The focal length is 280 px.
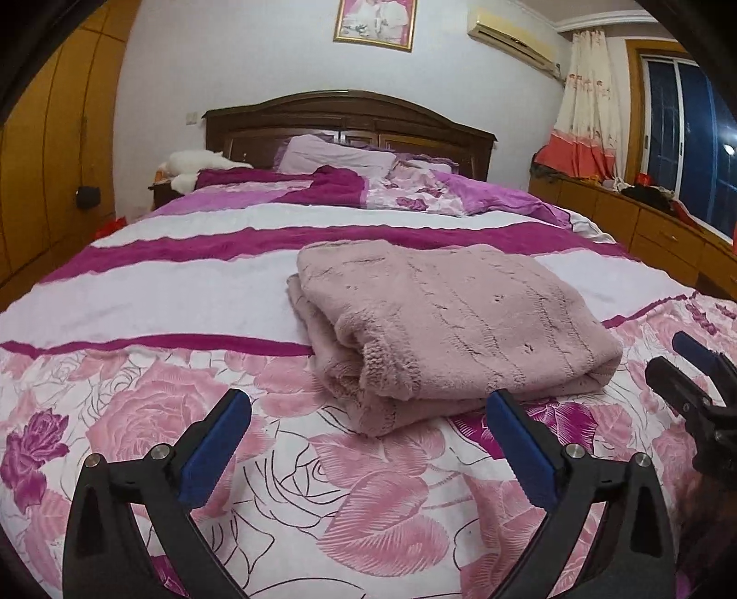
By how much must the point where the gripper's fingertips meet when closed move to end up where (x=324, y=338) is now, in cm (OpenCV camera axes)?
(-2.6, -1.7, 3.9)

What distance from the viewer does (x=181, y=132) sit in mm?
1390

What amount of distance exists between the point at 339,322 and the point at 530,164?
261.1 centimetres

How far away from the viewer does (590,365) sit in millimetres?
160

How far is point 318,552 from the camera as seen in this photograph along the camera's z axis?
0.08 m

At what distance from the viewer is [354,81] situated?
1.46 m

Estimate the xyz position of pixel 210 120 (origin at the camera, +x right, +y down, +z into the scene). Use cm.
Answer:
(-106.5, -127.9, 138.0)

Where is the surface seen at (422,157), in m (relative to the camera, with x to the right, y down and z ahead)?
(0.356, -0.996, 1.649)

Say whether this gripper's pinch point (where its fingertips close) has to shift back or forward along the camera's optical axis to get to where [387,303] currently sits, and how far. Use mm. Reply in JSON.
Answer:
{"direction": "forward", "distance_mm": 38}

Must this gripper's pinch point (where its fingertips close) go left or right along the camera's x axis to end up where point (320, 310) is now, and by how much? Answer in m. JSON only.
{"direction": "left", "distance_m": 0.032}

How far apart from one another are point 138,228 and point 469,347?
806 mm

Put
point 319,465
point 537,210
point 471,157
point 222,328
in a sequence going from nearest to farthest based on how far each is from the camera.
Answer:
1. point 319,465
2. point 222,328
3. point 537,210
4. point 471,157

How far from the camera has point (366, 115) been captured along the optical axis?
1581mm

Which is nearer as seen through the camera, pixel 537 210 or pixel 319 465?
pixel 319 465

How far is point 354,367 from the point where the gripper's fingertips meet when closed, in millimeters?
20

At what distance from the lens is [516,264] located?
254 mm

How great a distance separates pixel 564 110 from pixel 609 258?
2.24 meters

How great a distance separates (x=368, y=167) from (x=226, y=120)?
105.2 cm

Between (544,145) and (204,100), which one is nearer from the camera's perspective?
(204,100)

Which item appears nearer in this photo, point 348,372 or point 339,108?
point 348,372

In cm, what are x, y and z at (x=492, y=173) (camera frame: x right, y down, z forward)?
(100.0, -109.7, 195.0)

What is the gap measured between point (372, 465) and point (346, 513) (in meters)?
0.03

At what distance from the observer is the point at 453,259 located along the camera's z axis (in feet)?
0.90

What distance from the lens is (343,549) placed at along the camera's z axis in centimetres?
8.1

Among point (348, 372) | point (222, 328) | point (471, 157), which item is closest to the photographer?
point (348, 372)

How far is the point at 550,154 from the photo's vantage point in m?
1.72

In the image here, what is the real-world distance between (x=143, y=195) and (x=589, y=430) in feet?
8.31
